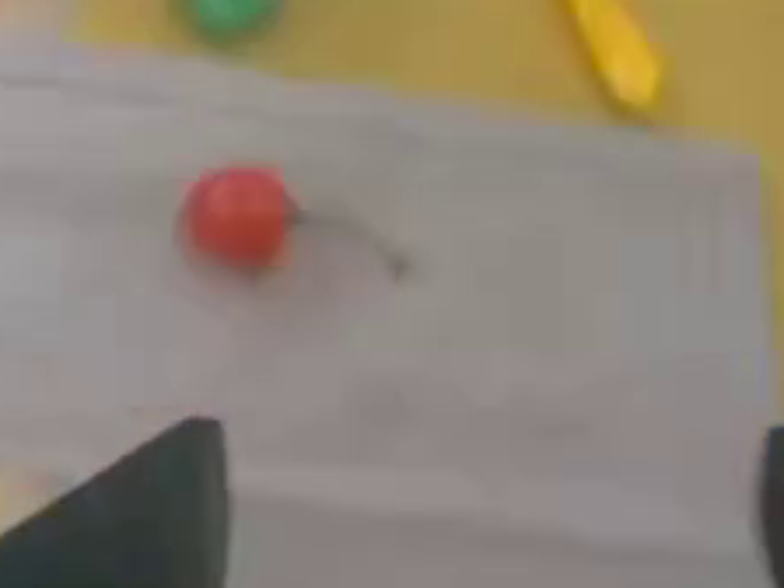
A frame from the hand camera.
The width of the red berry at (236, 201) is 24 mm.
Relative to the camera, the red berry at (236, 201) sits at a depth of 266 mm.
